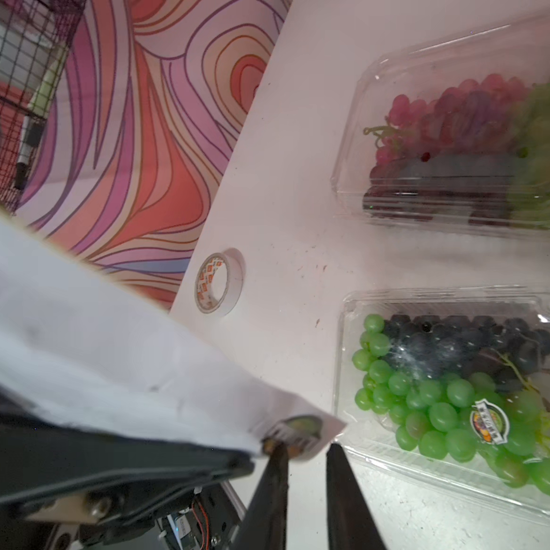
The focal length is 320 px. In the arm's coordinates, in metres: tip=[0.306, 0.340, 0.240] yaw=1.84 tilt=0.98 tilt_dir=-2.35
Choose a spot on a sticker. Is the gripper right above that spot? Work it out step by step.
Sticker: pixel (489, 416)
Where the gripper would land: (452, 430)
Gap right in the picture ~ 0.025 m
Gap up in the picture ~ 0.010 m
Picture right, in the arm's axes = (cos(yaw), sin(yaw)) = (cos(1.84), sin(1.84)) = (-0.266, 0.964)
Picture up, in the arm's axes = (-sin(yaw), cos(yaw)) = (-0.964, -0.266)
Move = gap right * picture right + gap up * picture up = 0.025 * (-0.266, 0.964) + 0.010 * (-0.964, -0.266) = (-0.016, 0.021) m
New position = tip + move = (0.306, 0.340) + (-0.016, 0.021) = (0.290, 0.361) m
Distance to move = sqrt((-0.016)**2 + 0.021**2) = 0.026 m
Lined up (within 0.02 m)? 0.026 >= 0.02, so no
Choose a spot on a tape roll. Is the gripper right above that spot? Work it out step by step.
Tape roll: pixel (219, 279)
Where the gripper would land: (452, 430)
Gap right in the picture ~ -0.339 m
Gap up in the picture ~ 0.190 m
Picture right, in the arm's axes = (cos(yaw), sin(yaw)) = (cos(1.84), sin(1.84)) = (-0.266, 0.964)
Picture up, in the arm's axes = (-sin(yaw), cos(yaw)) = (-0.964, -0.266)
Move = gap right * picture right + gap up * picture up = -0.339 * (-0.266, 0.964) + 0.190 * (-0.964, -0.266) = (-0.093, -0.377) m
New position = tip + move = (0.306, 0.340) + (-0.093, -0.377) = (0.213, -0.037) m
Distance to move = sqrt((-0.093)**2 + (-0.377)**2) = 0.388 m
Lined up (within 0.02 m)? 0.388 >= 0.02, so no
